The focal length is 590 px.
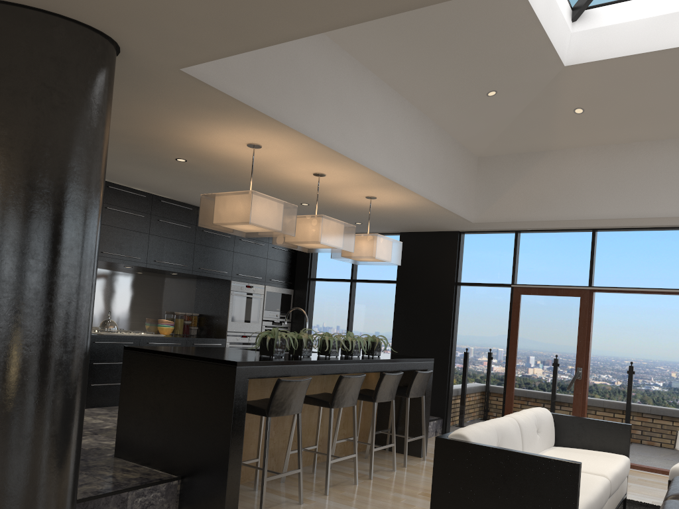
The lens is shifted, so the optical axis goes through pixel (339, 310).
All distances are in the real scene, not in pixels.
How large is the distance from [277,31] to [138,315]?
5623 mm

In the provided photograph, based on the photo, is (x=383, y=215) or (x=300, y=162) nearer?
(x=300, y=162)

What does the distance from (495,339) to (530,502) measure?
15.1ft

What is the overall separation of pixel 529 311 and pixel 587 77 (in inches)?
112

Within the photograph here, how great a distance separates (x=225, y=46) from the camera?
9.82ft

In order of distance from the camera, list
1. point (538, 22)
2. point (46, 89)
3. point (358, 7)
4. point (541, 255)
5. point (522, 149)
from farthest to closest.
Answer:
point (541, 255), point (522, 149), point (538, 22), point (46, 89), point (358, 7)

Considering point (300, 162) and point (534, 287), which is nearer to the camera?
point (300, 162)

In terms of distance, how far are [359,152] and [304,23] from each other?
2.28m

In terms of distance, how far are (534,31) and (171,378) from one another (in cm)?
402

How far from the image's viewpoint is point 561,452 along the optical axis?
4581mm

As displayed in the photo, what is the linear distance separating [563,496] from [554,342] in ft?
14.2

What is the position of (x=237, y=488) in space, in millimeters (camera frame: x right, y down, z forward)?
(-681, 1180, 3889)

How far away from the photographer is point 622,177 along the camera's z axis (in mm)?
6309

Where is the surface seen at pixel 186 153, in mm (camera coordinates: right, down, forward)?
(-1326, -1364, 5077)

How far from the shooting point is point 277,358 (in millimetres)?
4456

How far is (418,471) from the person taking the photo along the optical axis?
18.6 feet

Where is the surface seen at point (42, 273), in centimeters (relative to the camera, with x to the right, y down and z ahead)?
(-142, -18, 280)

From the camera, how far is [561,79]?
5.62 m

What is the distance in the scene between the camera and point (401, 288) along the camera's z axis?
27.1 feet

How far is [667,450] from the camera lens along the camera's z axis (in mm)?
7981

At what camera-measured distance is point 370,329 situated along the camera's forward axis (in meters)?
8.62

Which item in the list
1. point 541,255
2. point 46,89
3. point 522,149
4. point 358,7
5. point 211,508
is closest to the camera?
point 358,7
